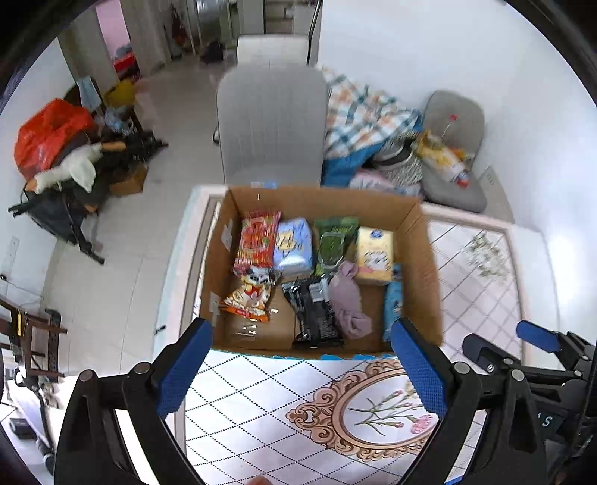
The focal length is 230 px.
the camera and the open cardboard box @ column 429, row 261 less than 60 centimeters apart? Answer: Yes.
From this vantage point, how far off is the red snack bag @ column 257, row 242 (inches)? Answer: Around 14.5 inches.
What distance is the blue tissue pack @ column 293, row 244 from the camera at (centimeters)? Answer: Around 38.3 centimeters.
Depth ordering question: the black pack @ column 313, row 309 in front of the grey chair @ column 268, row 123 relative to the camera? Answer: Yes.
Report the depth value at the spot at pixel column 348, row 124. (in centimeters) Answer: Around 77.5 centimeters.
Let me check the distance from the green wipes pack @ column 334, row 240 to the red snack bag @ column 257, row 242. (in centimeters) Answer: Around 12.5 centimeters.
